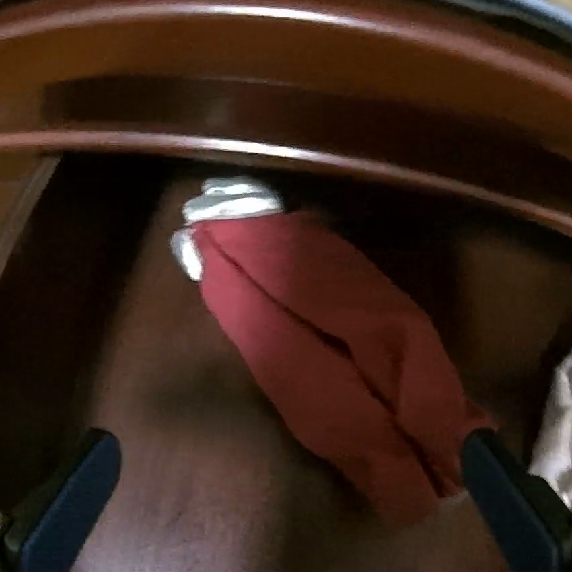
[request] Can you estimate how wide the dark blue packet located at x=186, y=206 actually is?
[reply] Not in the image
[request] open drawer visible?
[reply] Yes
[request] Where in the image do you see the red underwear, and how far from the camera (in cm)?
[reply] x=335, y=354, 13.5 cm
